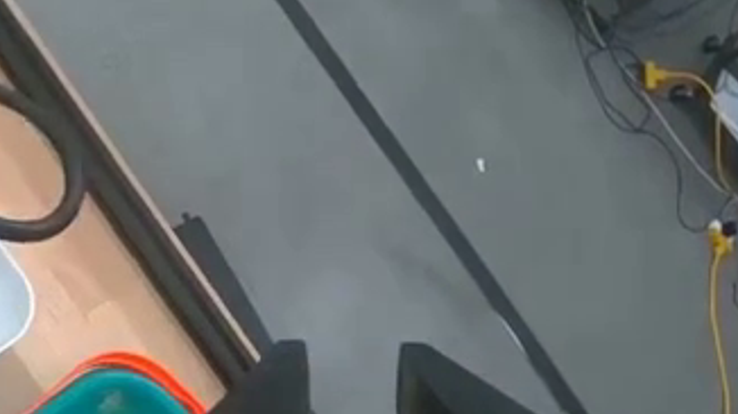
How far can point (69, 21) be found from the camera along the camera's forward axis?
1539 millimetres

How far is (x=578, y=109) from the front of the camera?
104.29 inches

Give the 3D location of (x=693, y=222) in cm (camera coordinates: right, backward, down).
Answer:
(116.6, -284.1, 6.7)

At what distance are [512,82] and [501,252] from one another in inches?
25.00

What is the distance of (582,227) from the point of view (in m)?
2.404

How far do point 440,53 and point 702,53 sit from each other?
1.632m

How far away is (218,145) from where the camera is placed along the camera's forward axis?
5.427ft

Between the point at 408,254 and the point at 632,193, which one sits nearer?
the point at 408,254

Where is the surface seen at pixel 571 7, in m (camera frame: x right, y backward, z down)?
(0.730, -2.892, -0.726)

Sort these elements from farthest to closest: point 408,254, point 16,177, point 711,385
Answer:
1. point 711,385
2. point 408,254
3. point 16,177

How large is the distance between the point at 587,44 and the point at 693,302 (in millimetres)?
996

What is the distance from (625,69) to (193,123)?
6.294ft

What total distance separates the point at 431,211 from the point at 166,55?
0.800 metres

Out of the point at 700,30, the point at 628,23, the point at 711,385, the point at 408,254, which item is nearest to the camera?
the point at 408,254

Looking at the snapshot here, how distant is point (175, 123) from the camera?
1608 mm

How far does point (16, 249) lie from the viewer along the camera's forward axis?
425 mm

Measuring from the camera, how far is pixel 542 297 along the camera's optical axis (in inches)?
84.74

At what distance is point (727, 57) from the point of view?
10.513 feet

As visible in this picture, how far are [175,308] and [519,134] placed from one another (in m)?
2.021

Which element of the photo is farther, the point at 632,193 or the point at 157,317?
the point at 632,193

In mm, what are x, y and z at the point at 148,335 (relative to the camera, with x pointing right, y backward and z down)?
(-143, -457, 83)

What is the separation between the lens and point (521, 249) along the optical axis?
2.177 meters

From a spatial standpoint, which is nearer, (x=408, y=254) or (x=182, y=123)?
(x=182, y=123)
